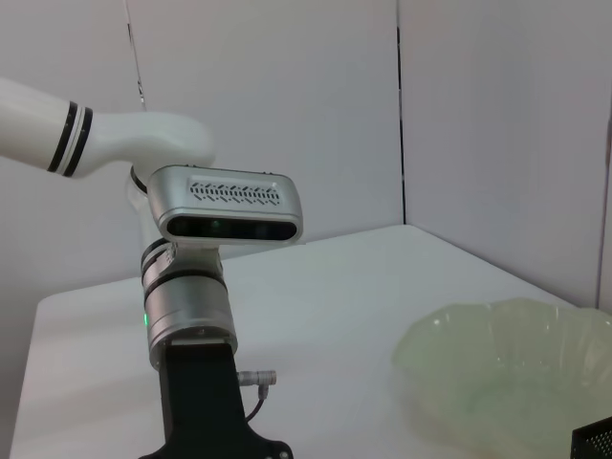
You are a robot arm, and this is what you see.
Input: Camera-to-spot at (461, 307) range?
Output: 56.9 centimetres.
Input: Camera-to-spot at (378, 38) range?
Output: 91.1 centimetres.
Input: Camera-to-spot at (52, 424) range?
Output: 53.6 centimetres.
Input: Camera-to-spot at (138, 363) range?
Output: 62.9 centimetres.
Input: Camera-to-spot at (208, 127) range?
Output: 86.7 centimetres.
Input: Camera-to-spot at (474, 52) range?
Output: 77.0 centimetres.
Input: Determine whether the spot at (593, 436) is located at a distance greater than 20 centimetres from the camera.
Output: Yes.
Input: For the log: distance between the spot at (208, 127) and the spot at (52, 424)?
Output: 47.6 centimetres.
